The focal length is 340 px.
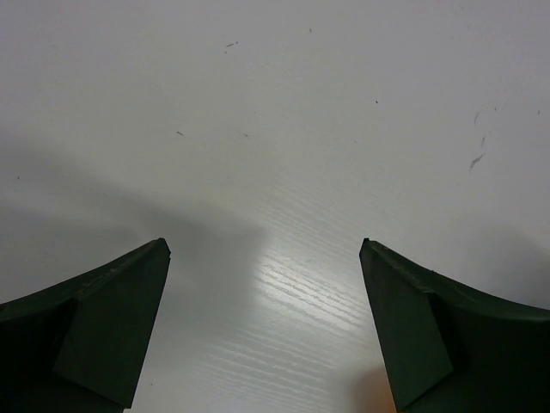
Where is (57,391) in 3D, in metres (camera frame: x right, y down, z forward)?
(-0.051, 0.043, 0.077)

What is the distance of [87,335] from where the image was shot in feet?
0.289

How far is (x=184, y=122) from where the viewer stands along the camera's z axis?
214 millimetres

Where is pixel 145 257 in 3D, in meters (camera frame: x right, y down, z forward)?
(-0.050, 0.019, 0.127)

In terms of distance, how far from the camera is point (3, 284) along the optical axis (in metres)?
0.175

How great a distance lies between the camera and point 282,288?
8.82 inches

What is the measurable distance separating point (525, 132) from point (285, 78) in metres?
0.241

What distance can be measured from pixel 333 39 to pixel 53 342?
0.257 meters

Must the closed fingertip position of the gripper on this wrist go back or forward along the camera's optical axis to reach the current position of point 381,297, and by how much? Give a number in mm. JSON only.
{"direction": "back", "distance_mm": 25}

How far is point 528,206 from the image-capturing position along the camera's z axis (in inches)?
12.08

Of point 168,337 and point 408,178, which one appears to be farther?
point 408,178

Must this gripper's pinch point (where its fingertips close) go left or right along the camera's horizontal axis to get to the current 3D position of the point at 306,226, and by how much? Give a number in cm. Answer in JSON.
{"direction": "right", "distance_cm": 2.6}

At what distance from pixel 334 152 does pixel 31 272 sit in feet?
0.660

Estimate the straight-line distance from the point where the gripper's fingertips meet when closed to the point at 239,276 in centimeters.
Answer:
7.4

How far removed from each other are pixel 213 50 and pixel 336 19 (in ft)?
0.337

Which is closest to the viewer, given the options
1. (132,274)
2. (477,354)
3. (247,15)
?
(477,354)

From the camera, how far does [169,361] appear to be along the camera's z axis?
197 mm

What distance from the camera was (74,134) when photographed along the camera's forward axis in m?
0.192

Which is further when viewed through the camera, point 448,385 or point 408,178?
point 408,178

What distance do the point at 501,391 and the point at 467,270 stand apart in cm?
24.5

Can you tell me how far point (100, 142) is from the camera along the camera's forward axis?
0.197m

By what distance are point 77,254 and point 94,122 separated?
0.252ft

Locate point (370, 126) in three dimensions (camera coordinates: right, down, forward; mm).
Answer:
(71, -62, 259)

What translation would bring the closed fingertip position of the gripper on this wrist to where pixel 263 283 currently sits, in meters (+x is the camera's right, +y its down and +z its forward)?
(-0.003, 0.031, 0.071)

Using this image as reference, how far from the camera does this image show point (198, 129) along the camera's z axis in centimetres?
21.6

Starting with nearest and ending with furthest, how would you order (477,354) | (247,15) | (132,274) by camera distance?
(477,354) < (132,274) < (247,15)

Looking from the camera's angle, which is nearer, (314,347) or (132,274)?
(132,274)
